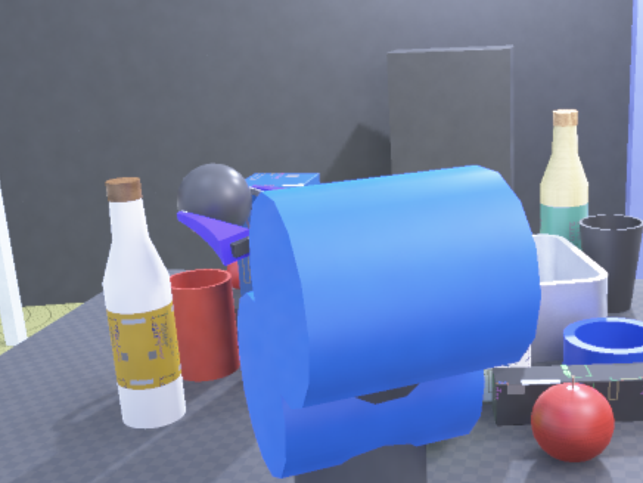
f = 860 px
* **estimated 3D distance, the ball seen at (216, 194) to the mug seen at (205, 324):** 19.8 cm.
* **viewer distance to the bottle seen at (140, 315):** 78.8 cm.
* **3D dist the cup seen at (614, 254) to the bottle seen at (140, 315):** 55.0 cm.
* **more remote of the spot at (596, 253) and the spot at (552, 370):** The spot at (596, 253).
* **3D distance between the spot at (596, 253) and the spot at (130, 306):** 54.5 cm.
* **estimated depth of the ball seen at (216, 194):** 74.8 cm.
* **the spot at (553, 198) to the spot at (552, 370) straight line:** 35.5 cm.
